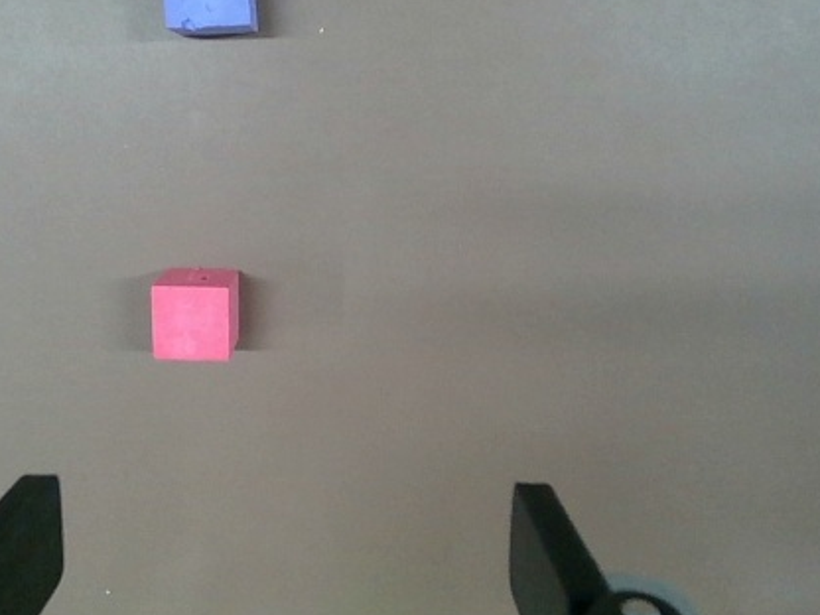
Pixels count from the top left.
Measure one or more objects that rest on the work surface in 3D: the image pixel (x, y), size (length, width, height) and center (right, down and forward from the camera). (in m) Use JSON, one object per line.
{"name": "pink cube", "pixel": [194, 310], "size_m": [0.066, 0.066, 0.058], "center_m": [-0.167, 0.002, 0.604]}

